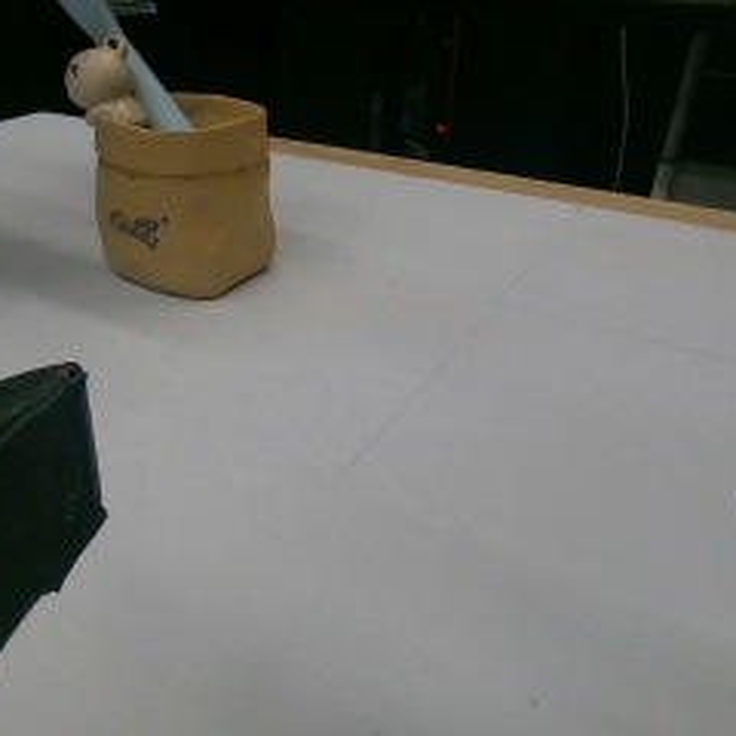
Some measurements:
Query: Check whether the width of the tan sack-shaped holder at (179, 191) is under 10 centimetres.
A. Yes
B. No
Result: A.
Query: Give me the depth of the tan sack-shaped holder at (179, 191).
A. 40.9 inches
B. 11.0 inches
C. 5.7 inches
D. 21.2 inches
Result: B.
